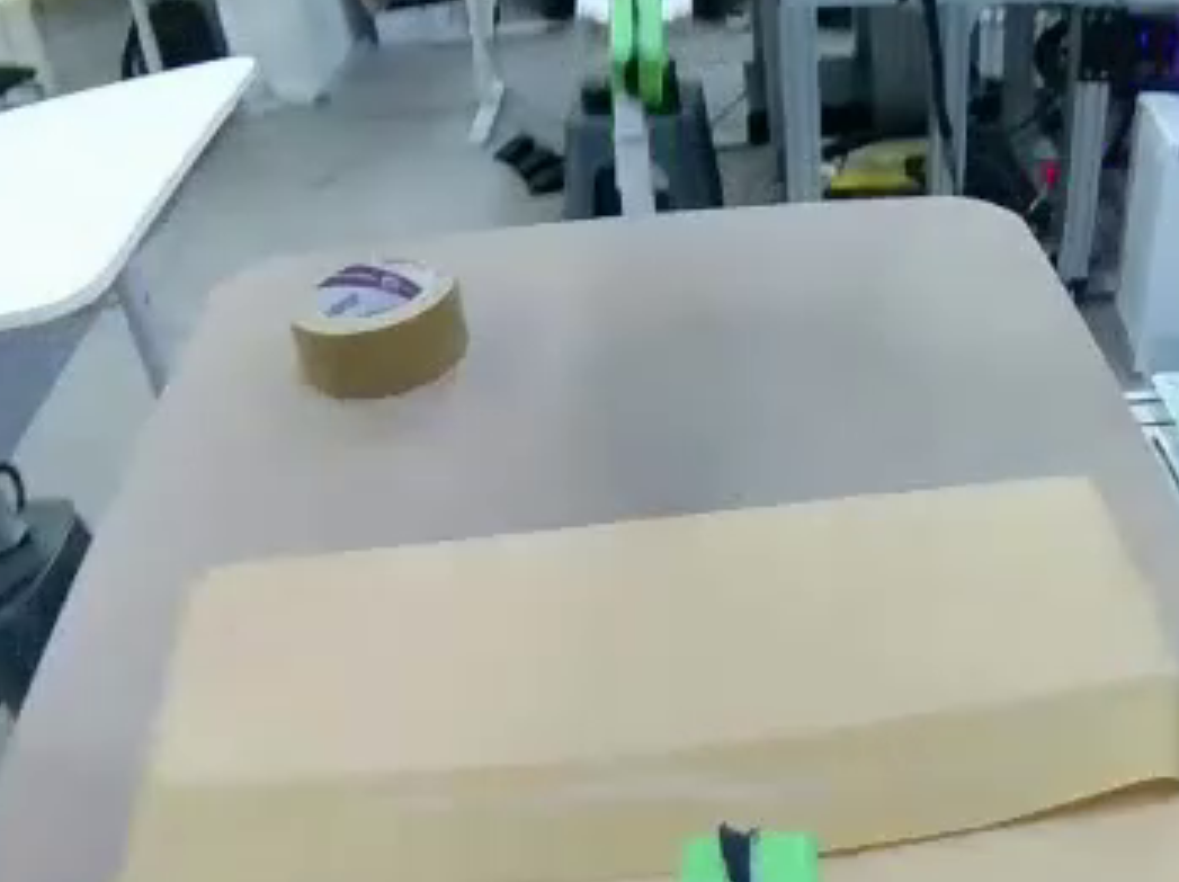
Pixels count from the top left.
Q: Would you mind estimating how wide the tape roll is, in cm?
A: 10.1 cm
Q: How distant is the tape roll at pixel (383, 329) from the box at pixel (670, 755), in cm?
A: 40.8 cm
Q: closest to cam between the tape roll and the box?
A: The box
